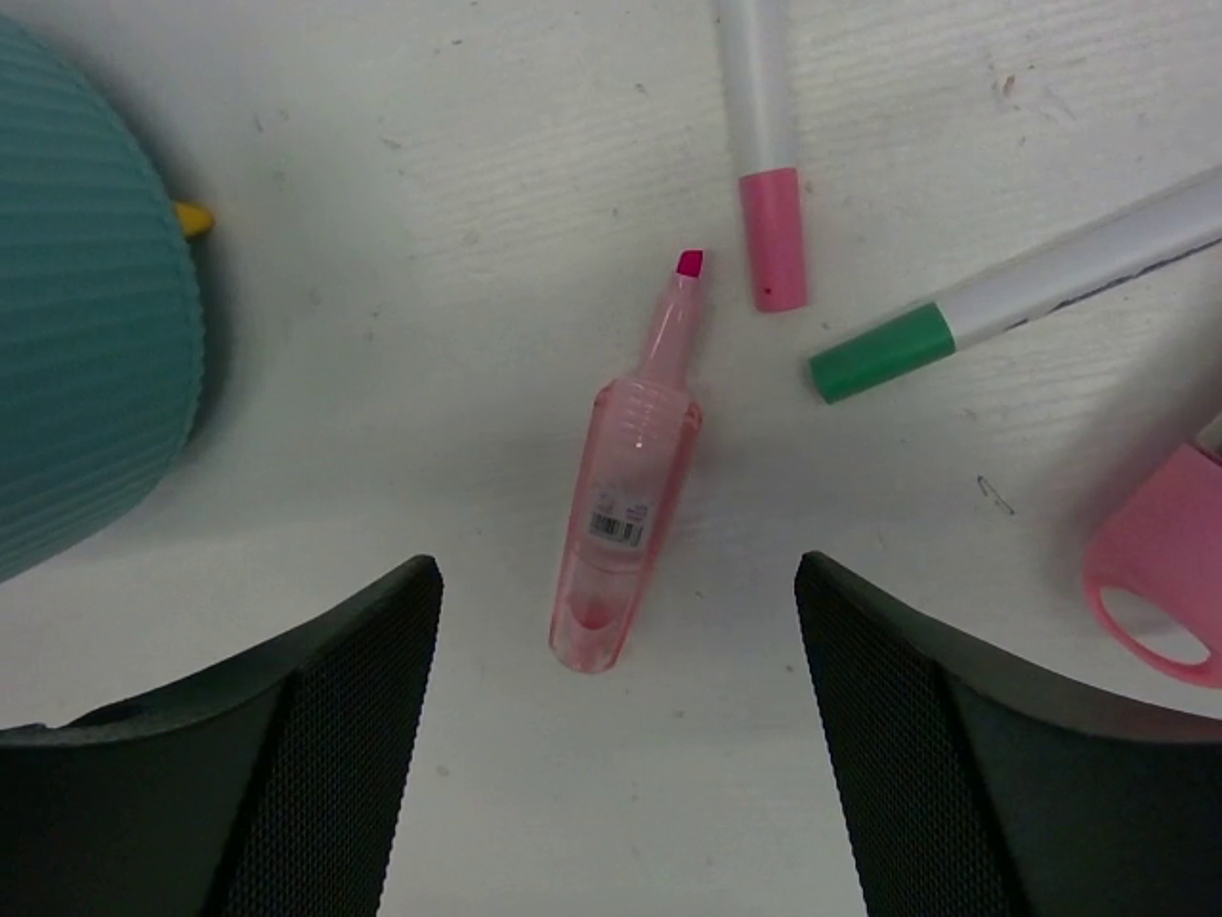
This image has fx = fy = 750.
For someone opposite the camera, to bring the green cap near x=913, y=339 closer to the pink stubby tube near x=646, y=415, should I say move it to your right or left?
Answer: right
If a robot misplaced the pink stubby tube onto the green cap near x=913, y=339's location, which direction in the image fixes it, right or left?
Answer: left
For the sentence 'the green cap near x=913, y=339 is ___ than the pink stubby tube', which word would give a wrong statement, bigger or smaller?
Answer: bigger
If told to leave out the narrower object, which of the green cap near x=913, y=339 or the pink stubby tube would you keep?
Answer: the pink stubby tube
